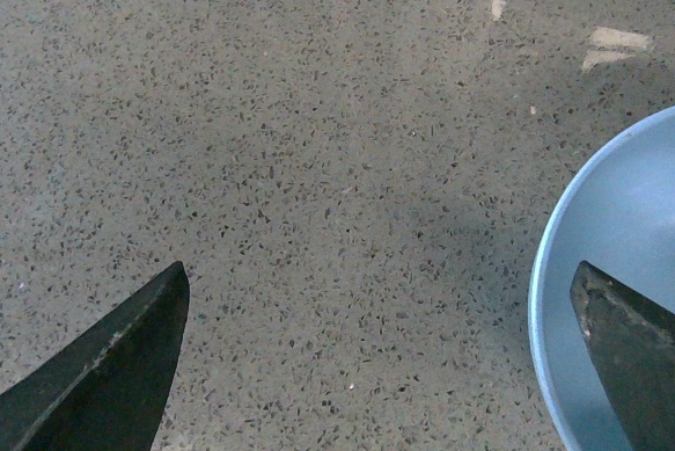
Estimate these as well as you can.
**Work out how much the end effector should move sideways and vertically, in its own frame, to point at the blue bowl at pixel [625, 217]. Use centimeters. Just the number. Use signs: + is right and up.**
9.6, -2.4

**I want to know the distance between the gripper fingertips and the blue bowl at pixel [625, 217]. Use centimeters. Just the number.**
11.4

